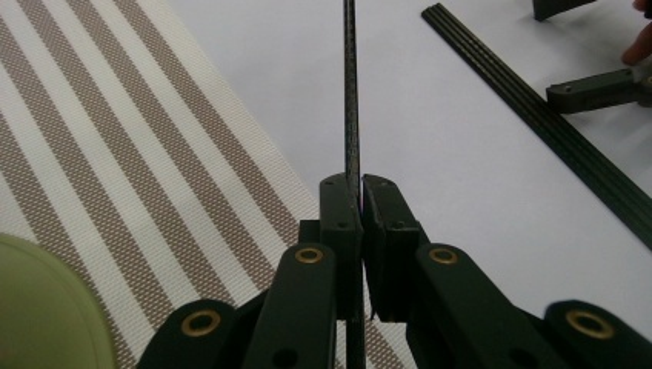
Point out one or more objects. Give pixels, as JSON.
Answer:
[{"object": "thin black rod", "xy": [351, 93]}]

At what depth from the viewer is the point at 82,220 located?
0.157 m

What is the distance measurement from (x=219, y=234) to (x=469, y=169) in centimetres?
14.3

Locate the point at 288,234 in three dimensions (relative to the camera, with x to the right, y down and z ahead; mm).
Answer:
(-19, 25, 166)

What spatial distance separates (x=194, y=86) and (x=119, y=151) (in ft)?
0.175

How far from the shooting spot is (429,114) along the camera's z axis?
20.4 centimetres

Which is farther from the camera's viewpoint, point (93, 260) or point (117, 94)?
point (117, 94)

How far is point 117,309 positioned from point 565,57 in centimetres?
31.4

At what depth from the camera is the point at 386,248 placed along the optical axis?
0.245 ft

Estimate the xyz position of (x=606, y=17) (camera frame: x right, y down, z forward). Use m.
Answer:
(0.216, -0.129, 0.256)

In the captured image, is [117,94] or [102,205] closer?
[102,205]

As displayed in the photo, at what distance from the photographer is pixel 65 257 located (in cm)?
15.0

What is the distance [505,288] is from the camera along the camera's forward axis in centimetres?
17.1

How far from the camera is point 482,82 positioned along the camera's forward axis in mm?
218

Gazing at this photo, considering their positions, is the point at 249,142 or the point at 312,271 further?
the point at 249,142

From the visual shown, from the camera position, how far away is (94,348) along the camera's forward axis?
0.134 m

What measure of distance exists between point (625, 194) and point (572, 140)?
1.67 inches

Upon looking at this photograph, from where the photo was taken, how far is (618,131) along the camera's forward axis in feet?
0.719
